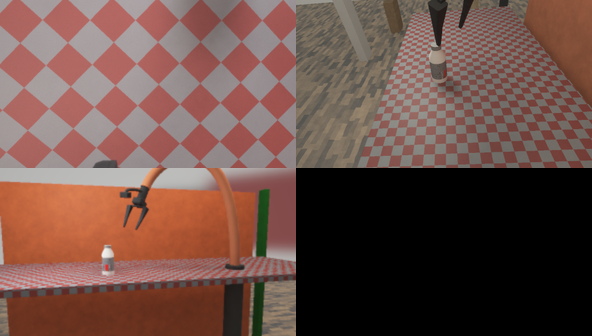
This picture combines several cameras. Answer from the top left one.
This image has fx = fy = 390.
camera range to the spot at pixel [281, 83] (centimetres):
33.6
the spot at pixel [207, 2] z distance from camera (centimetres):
32.1
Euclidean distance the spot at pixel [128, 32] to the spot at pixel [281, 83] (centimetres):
14.0
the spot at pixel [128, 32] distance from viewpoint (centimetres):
32.5
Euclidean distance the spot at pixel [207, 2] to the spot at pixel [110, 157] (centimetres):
15.4
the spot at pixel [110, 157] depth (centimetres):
34.6
